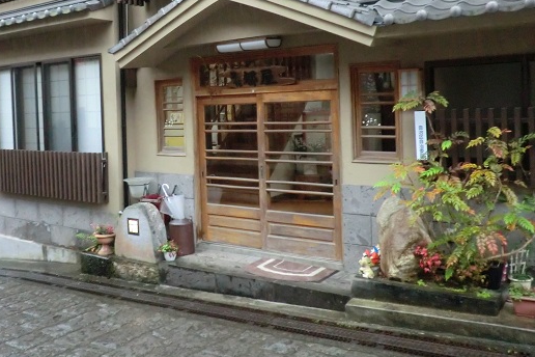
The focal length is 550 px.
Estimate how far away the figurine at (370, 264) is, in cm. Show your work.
Edges: (372, 246), (371, 278)
True span ≈ 27.8 cm
Apparent span = √((372 − 371)² + (278 − 246)²) = 32 px
Distance from the camera = focal length × true span / apparent span = 550 × 27.8 / 32 = 477.8 cm
